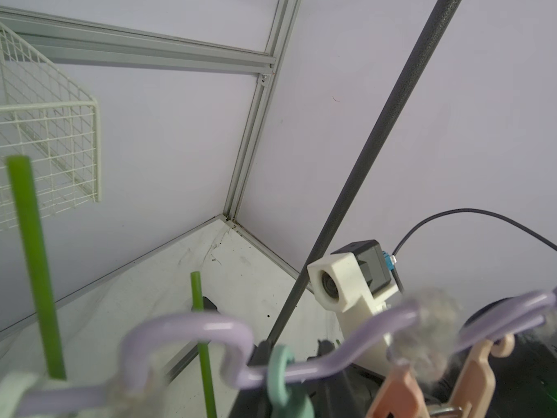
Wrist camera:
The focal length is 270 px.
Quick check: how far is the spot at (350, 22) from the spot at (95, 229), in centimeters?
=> ~56.2 cm
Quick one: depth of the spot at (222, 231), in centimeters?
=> ~72.8 cm
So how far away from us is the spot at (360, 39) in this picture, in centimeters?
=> ~49.2 cm
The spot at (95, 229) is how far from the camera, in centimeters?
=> ~48.3 cm
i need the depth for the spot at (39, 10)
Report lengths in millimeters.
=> ~280 mm
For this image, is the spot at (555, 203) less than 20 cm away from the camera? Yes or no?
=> no
